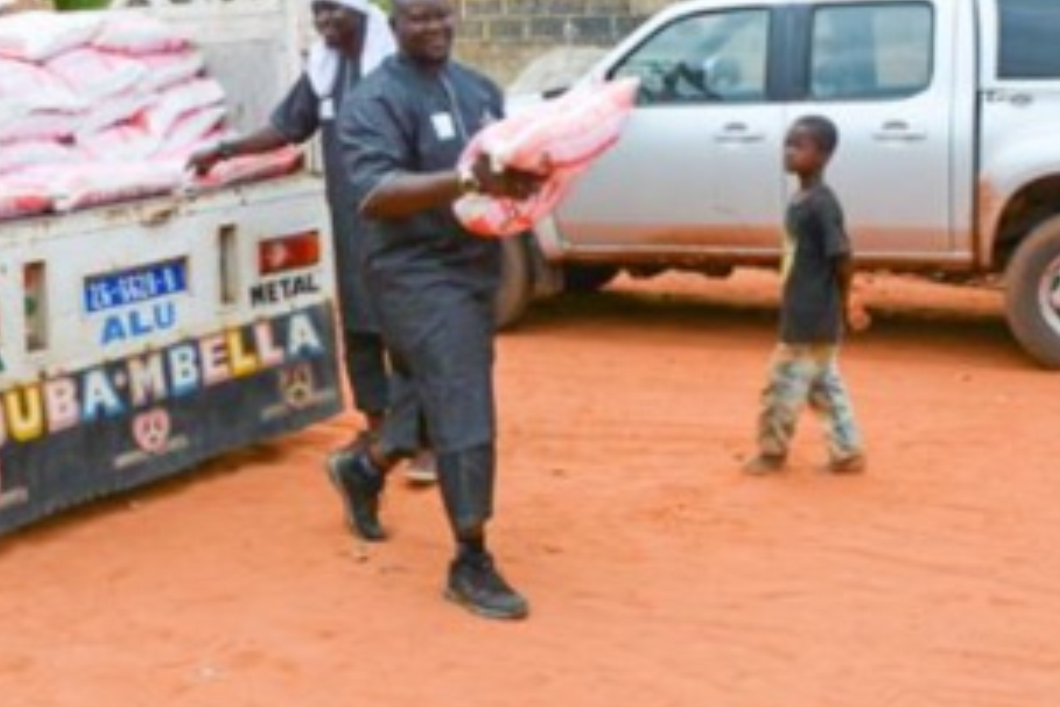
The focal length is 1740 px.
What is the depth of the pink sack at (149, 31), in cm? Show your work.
Edge pixels: (93, 37), (194, 49)
True size ≈ 37.0 cm
Apparent size = √((194 − 93)² + (49 − 37)²) = 102 px
Depth = focal length × true size ÷ apparent size = 1740 × 37.0 ÷ 102 = 631.2 cm
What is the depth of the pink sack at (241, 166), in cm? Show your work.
Edge pixels: (190, 182), (306, 157)
True size ≈ 42.5 cm
Apparent size = √((306 − 190)² + (182 − 157)²) = 119 px
Depth = focal length × true size ÷ apparent size = 1740 × 42.5 ÷ 119 = 621.4 cm
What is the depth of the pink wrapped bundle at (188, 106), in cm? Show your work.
Edge pixels: (142, 124), (222, 87)
True size ≈ 32.1 cm
Apparent size = √((222 − 142)² + (124 − 87)²) = 88 px
Depth = focal length × true size ÷ apparent size = 1740 × 32.1 ÷ 88 = 634.7 cm
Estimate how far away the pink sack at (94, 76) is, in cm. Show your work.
Edge pixels: (47, 61), (134, 86)
True size ≈ 31.8 cm
Apparent size = √((134 − 47)² + (86 − 61)²) = 91 px
Depth = focal length × true size ÷ apparent size = 1740 × 31.8 ÷ 91 = 608.0 cm
